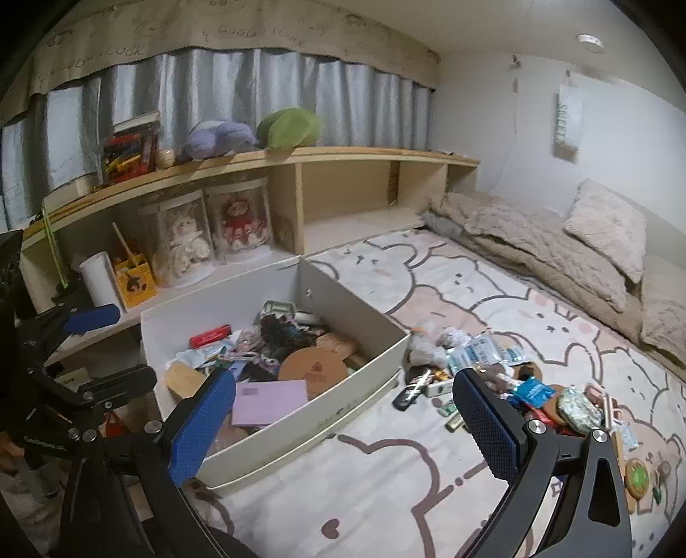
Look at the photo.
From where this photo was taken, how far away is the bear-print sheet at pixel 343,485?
about 0.259 meters

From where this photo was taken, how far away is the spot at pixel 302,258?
about 0.478 meters

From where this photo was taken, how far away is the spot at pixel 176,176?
about 0.394 meters

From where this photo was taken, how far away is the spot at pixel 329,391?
about 0.255 meters

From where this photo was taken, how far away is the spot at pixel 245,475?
about 0.227 meters

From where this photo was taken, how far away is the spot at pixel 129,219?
about 0.540 meters

